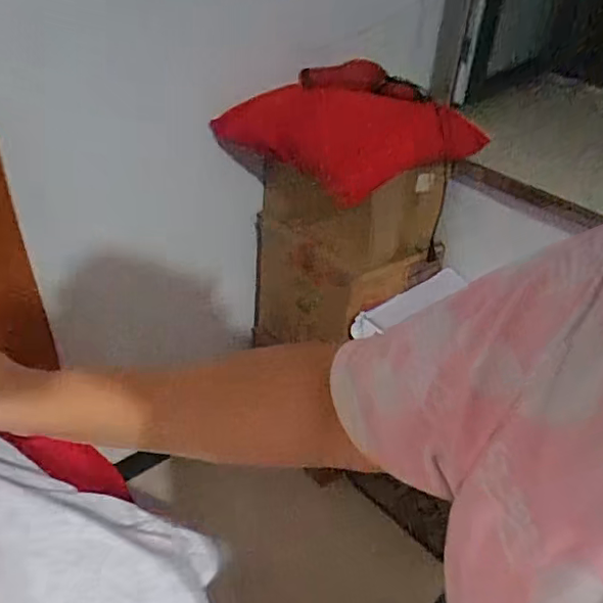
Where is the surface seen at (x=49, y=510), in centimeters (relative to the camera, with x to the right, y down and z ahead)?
(-25.7, 21.3, 59.3)

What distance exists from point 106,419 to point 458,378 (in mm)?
258

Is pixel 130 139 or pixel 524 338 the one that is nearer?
pixel 524 338

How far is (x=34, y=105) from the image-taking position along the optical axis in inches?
32.52

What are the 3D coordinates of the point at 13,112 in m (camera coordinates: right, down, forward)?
(-0.412, -0.270, 0.832)

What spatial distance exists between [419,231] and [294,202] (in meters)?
0.28

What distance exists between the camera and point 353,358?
43.0 centimetres

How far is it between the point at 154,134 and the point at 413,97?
1.724ft

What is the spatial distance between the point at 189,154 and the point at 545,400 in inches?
38.94

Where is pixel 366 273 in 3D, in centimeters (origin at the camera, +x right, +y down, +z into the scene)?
(14.1, -6.1, 126.2)

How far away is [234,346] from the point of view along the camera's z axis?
5.103ft

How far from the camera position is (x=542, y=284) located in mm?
301

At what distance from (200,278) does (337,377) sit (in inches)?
38.93

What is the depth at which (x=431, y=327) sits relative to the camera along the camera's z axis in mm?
368

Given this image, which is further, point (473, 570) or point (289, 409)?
point (289, 409)

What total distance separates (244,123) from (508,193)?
0.54 meters

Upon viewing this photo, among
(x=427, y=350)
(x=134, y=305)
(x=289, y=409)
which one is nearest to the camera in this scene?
(x=427, y=350)

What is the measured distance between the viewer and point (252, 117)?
1.11 meters

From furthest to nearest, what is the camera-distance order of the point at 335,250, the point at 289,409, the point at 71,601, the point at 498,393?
the point at 335,250 → the point at 71,601 → the point at 289,409 → the point at 498,393

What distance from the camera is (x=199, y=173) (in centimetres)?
122.4

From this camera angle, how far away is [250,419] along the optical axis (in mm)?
453

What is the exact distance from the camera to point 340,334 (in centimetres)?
130.0
